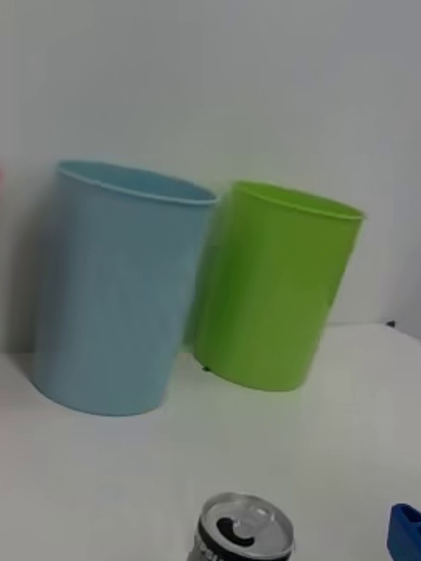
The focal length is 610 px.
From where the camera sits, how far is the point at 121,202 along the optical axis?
528 mm

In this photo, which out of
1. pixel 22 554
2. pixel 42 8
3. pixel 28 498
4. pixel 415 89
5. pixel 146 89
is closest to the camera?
pixel 22 554

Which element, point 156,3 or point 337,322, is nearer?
point 156,3

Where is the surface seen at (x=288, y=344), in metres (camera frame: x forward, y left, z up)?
(0.728, -0.091, -0.077)

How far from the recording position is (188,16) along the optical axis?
672 millimetres

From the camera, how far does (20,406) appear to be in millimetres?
573

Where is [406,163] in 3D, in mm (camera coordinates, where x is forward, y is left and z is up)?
(981, -297, 174)

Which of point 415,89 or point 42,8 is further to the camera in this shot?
point 415,89

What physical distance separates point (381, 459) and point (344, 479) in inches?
2.99

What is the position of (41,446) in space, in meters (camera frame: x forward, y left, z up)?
(0.516, 0.149, -0.146)

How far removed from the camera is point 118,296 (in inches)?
21.87

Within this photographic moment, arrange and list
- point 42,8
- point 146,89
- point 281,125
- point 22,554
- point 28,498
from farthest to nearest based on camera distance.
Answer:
point 281,125, point 146,89, point 42,8, point 28,498, point 22,554

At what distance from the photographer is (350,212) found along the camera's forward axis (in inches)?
30.77

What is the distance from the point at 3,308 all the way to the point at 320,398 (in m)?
0.39

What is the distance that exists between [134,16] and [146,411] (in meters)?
0.40

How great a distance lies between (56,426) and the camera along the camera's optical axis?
552 mm

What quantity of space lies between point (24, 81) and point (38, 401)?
0.31 m

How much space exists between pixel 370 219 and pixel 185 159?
377mm

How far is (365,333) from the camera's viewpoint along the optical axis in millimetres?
1056

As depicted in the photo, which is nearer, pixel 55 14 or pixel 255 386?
pixel 55 14

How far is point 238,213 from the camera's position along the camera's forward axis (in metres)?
0.72

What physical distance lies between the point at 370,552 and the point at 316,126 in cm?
55.0

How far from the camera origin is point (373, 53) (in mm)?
851
